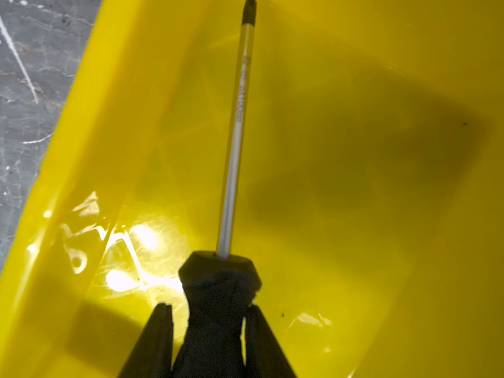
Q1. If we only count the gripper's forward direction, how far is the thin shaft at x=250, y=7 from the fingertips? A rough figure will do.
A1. About 6cm, forward only.

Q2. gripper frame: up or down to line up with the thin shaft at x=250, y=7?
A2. Go up.

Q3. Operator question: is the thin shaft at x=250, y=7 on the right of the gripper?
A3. yes

